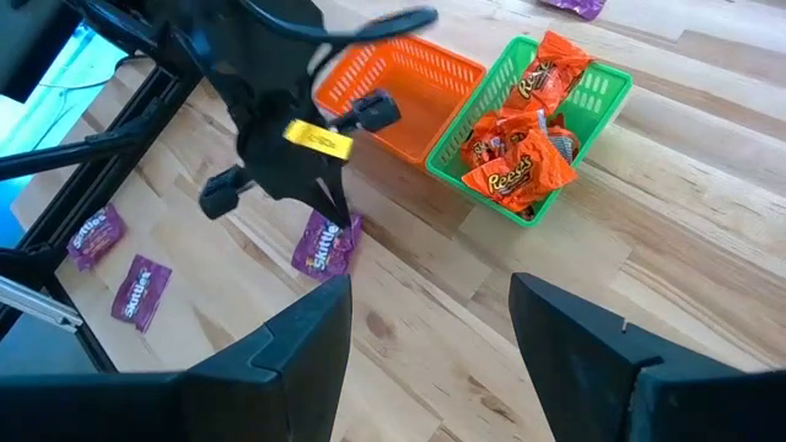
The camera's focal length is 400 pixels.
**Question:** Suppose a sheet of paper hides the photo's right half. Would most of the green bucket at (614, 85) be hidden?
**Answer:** Yes.

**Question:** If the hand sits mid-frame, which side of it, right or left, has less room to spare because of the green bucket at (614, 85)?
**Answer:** Right.

